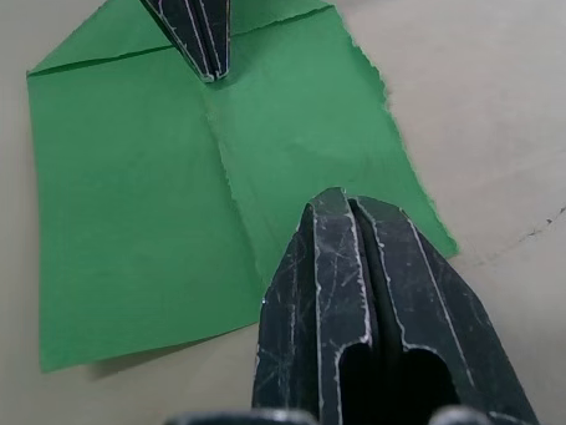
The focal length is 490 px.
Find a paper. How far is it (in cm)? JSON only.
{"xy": [177, 180], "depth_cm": 11.3}
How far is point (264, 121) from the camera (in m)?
0.12
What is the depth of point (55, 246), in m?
0.11
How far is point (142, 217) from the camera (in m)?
0.11
